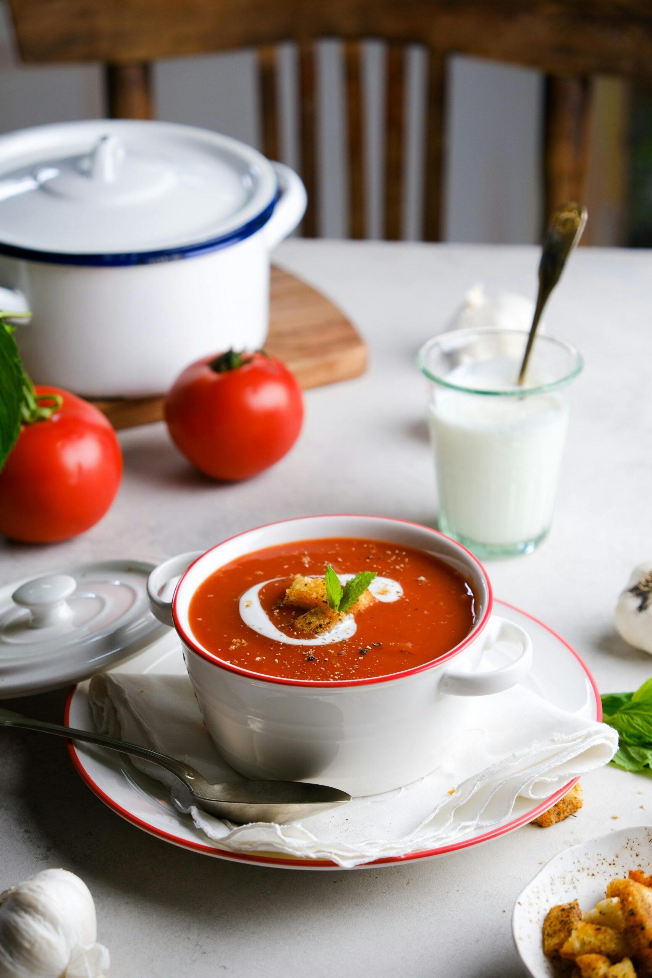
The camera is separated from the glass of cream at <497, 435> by 0.743 m.
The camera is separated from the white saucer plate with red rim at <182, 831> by 0.571 m.
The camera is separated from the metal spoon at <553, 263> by 0.758 m.
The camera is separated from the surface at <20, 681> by 0.625 m.
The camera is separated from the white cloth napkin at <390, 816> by 0.579 m.
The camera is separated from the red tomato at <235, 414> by 0.816 m.
